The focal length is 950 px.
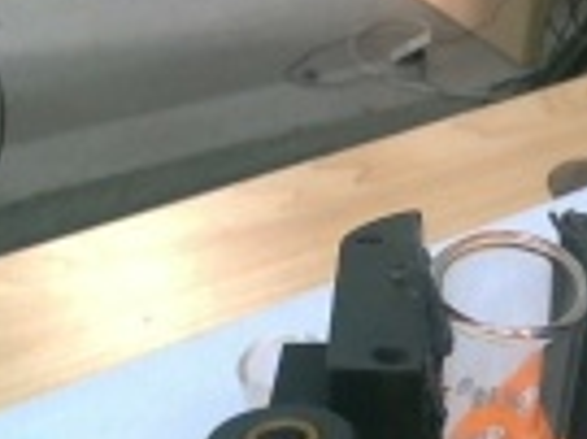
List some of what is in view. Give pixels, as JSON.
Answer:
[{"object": "clear glass test tube", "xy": [489, 415]}]

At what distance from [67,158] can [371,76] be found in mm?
617

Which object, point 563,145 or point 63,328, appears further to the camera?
point 563,145

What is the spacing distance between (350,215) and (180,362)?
0.13 m

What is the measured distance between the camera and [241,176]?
1626 millimetres

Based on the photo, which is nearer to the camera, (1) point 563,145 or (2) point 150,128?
(1) point 563,145

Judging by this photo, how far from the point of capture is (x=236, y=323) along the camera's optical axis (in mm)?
326

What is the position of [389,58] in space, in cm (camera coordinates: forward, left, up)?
(196.6, -20.2, 33.0)

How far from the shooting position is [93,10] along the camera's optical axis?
2.18m

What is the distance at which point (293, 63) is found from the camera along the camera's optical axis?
1959 millimetres

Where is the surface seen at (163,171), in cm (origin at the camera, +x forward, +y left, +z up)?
(164.0, 21.5, 7.9)

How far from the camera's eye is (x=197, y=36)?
2.06 metres

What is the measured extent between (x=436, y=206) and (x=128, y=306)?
0.14 m

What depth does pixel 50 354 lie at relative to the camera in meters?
0.35

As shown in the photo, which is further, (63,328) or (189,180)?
(189,180)

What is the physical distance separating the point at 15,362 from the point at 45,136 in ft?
4.77

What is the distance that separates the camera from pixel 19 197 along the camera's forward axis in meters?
1.58

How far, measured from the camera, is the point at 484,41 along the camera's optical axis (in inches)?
79.21
